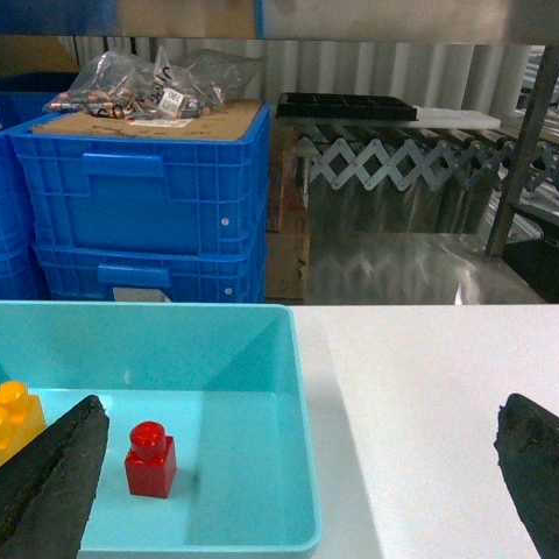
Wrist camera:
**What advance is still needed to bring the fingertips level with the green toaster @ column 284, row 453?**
I can't answer that: there isn't a green toaster in the photo.

**Give the pixel coordinates of a blue box.**
column 299, row 383

**In the picture from the camera on the wrist, what's the up/down difference between the red block @ column 150, row 460 and the gripper's direction line?**
Estimate: 21.6 centimeters down.

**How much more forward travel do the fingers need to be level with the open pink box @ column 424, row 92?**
I can't spot any open pink box.

